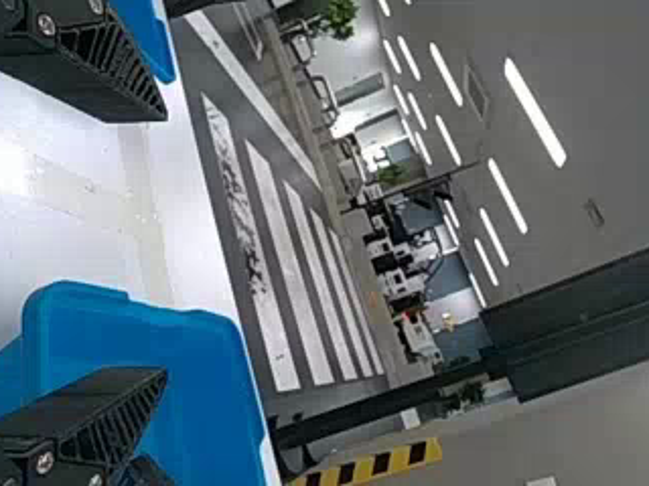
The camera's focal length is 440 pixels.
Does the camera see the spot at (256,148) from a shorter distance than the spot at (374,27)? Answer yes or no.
Yes

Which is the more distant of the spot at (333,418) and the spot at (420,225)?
spot at (420,225)

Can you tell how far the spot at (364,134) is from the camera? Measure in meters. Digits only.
8.01

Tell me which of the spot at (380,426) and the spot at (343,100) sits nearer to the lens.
spot at (380,426)

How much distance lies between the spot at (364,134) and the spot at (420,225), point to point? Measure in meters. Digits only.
2.10

